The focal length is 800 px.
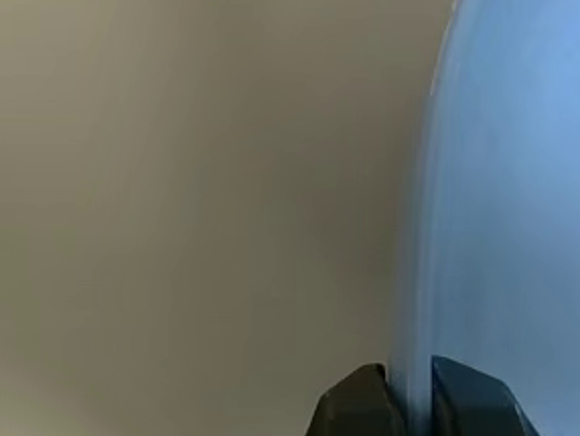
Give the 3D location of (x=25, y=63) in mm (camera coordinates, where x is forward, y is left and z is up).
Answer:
(122, 38, 22)

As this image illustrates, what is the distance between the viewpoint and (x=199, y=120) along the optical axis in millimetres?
124

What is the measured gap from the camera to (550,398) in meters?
0.11

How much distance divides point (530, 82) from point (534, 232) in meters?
0.02

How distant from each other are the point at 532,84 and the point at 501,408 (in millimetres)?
55

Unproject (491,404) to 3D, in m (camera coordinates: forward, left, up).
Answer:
(0.075, -0.020, -0.018)

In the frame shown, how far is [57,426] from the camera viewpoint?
0.12 m

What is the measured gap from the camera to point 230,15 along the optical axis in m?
0.13

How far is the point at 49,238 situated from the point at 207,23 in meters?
0.04

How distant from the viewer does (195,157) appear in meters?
0.12

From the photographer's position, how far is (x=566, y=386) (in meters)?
0.11

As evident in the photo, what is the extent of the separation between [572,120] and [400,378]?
0.169 feet

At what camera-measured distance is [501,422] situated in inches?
2.87

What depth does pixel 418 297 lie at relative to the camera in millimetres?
102

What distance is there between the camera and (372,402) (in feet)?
0.25

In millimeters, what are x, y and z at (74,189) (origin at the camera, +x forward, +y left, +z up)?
(121, 32, 4)
